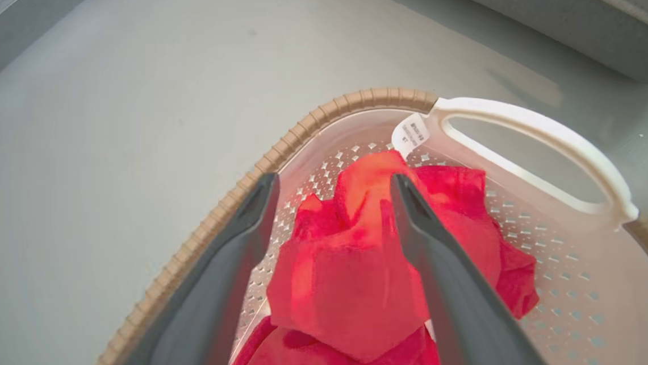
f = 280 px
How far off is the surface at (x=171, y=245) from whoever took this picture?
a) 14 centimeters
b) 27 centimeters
b)

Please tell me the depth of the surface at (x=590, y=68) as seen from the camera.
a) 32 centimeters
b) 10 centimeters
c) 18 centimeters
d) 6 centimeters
a)

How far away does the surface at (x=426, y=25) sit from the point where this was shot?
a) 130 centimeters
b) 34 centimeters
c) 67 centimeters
b)

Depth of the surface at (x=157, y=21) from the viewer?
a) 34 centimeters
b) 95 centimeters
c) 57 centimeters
a)

